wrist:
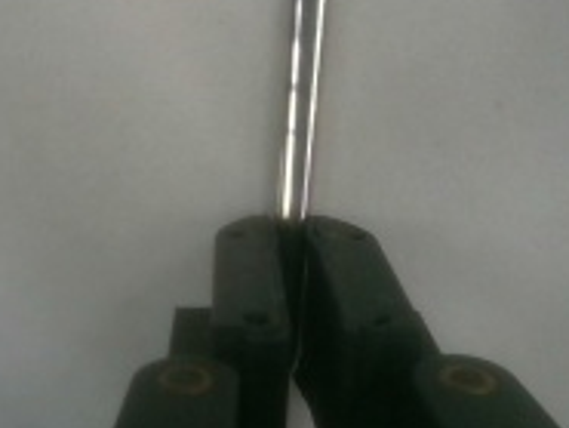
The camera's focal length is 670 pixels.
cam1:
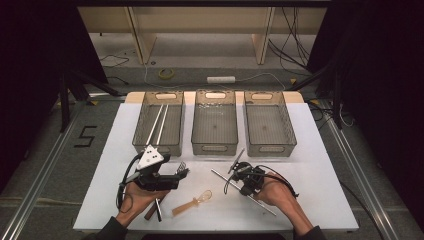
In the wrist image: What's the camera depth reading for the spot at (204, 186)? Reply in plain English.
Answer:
The camera is 107 millimeters from the spot at (204, 186).
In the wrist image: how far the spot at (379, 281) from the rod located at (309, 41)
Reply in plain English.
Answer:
Around 44 millimeters, point to point.
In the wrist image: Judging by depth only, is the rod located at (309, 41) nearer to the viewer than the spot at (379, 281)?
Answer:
No.
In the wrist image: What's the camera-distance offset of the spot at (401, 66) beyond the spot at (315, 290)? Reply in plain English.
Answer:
I'd say 21 millimeters.
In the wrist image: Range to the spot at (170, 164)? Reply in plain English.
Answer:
Depth: 106 millimeters.
